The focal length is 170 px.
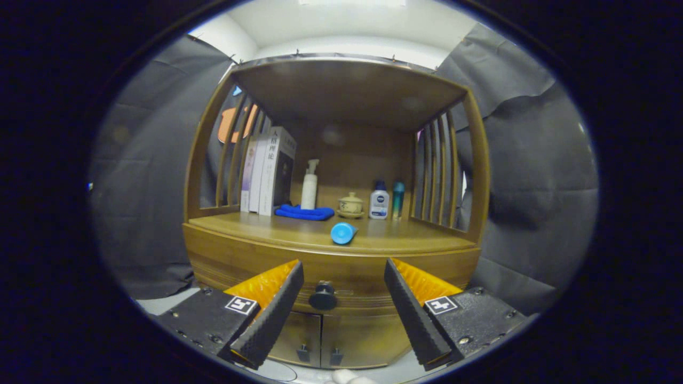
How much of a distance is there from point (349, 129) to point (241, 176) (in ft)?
1.337

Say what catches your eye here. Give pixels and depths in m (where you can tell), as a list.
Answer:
- slim teal bottle (397, 200): 0.568 m
- small lidded ceramic cup (350, 205): 0.501 m
- dark round drawer knob (323, 296)
- white pump bottle (309, 186): 0.528 m
- folded blue cloth (304, 212): 0.431 m

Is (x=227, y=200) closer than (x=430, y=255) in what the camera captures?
No

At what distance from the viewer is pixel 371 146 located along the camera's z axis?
584mm

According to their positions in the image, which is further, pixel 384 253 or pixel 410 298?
pixel 384 253

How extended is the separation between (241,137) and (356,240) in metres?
0.408

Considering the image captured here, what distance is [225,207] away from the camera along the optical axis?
1.124 ft

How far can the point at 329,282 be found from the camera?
21.0 centimetres

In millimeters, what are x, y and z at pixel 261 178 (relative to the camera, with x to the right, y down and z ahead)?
(-219, -47, 407)

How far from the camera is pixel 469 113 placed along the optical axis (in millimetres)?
255

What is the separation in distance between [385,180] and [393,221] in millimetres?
169

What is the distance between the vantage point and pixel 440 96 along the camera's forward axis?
1.006ft

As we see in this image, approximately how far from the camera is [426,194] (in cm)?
47.3

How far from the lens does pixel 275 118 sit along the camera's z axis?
0.527 m

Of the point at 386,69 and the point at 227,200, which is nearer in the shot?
the point at 386,69

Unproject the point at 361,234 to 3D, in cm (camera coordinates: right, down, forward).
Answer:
(2.8, 8.6, 31.1)

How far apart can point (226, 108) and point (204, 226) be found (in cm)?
117.2

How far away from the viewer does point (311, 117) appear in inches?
20.88
